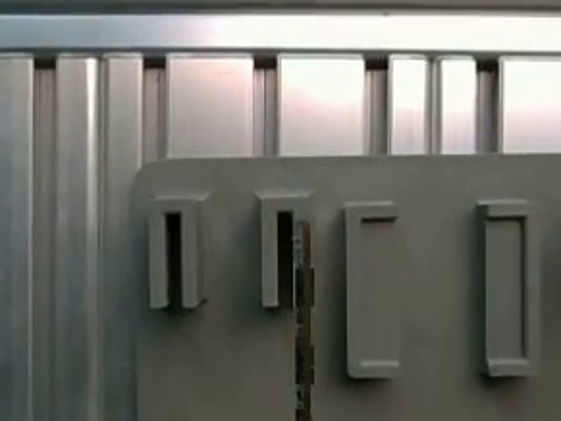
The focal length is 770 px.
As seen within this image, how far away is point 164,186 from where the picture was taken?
0.873 feet

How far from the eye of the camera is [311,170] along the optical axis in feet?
0.876

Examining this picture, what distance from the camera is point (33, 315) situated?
0.270m

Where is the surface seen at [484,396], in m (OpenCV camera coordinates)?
(0.071, 0.065, 0.268)

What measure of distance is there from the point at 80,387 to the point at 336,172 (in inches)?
4.68

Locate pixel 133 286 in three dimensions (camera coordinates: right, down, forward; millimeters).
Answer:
(-52, 27, 270)

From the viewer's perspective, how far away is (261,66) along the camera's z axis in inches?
10.87

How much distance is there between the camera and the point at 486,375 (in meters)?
0.267

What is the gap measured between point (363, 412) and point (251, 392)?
40 millimetres

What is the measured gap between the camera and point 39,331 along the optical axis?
0.270 m

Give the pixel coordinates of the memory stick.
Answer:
(305, 323)

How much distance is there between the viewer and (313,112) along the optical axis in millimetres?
274

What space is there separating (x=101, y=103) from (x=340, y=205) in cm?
9.2

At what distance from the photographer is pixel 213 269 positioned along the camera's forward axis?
26.6cm

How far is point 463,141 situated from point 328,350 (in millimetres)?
88
